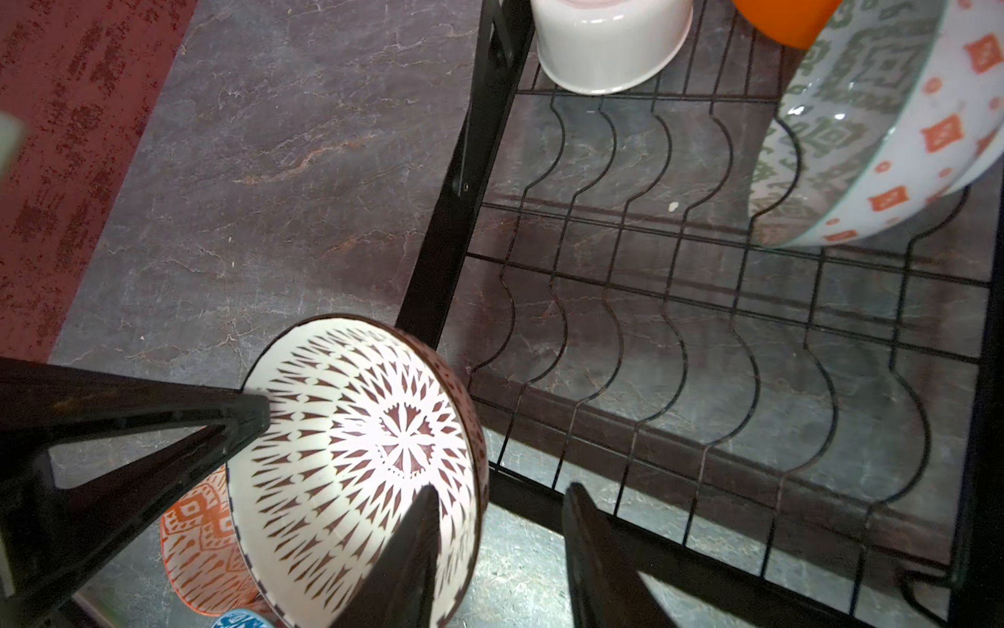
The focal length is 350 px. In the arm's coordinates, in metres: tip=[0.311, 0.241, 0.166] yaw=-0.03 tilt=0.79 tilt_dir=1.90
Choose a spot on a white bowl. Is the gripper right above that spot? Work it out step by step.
White bowl: pixel (604, 42)
Spot straight below the gripper: (570, 446)
Error right in the image ≈ 0.043 m
Error up in the image ≈ 0.226 m
Image right, in the arm's axes = (cos(yaw), sin(yaw)) = (cos(-0.03), sin(-0.03)) = (1.000, -0.030)
Image up, in the arm's axes = (-sin(yaw), cos(yaw)) = (0.030, 1.000)
Move = error right * image right + error up * image up = 0.043 * (1.000, -0.030) + 0.226 * (0.030, 1.000) = (0.050, 0.225) m
New position = tip + move = (0.311, 0.241) + (0.050, 0.225) = (0.361, 0.466) m
Length of the move = sqrt(0.050^2 + 0.225^2) = 0.230 m
Lined up (within 0.02 m)? 0.230 >= 0.02, so no
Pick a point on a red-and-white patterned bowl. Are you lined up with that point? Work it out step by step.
Red-and-white patterned bowl: pixel (374, 430)
Spot straight below the gripper: (570, 446)
Error right in the image ≈ -0.075 m
Error up in the image ≈ 0.014 m
Image right, in the arm's axes = (cos(yaw), sin(yaw)) = (cos(-0.03), sin(-0.03)) = (1.000, -0.030)
Image up, in the arm's axes = (-sin(yaw), cos(yaw)) = (0.030, 1.000)
Move = error right * image right + error up * image up = -0.075 * (1.000, -0.030) + 0.014 * (0.030, 1.000) = (-0.075, 0.016) m
New position = tip + move = (0.311, 0.241) + (-0.075, 0.016) = (0.236, 0.257) m
Length of the move = sqrt((-0.075)^2 + 0.016^2) = 0.077 m
Lined up (within 0.02 m)? 0.077 >= 0.02, so no
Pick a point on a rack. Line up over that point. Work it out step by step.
Rack: pixel (761, 395)
Spot straight below the gripper: (570, 446)
Error right in the image ≈ 0.112 m
Error up in the image ≈ 0.029 m
Image right, in the arm's axes = (cos(yaw), sin(yaw)) = (cos(-0.03), sin(-0.03)) = (1.000, -0.030)
Image up, in the arm's axes = (-sin(yaw), cos(yaw)) = (0.030, 1.000)
Move = error right * image right + error up * image up = 0.112 * (1.000, -0.030) + 0.029 * (0.030, 1.000) = (0.113, 0.026) m
New position = tip + move = (0.311, 0.241) + (0.113, 0.026) = (0.424, 0.267) m
Length of the move = sqrt(0.113^2 + 0.026^2) = 0.116 m
Lined up already (within 0.02 m)? 0.116 >= 0.02, so no
